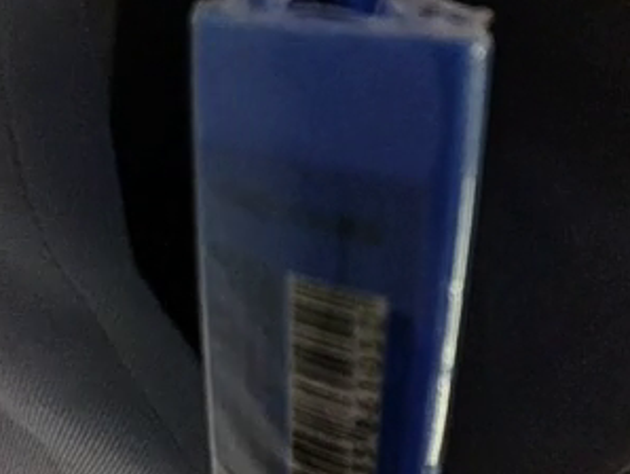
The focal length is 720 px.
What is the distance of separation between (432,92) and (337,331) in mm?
16

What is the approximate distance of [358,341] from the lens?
4.5cm

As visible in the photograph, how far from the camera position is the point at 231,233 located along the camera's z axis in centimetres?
4.8

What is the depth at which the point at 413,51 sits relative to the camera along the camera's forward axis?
0.04 m

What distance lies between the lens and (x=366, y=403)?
4.6 cm

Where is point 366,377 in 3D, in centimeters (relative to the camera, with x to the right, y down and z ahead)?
(0.3, 0.9, 4.6)

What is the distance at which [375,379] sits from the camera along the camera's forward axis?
0.04 m

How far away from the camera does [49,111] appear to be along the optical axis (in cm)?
11.9

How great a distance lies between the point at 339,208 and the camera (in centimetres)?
4.3

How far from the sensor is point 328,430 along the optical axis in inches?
1.90

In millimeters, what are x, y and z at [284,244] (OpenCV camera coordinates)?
(-2, 0, 46)

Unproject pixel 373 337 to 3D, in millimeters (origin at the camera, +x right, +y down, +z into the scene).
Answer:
(4, 6, 45)

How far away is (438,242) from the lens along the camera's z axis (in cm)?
4.1
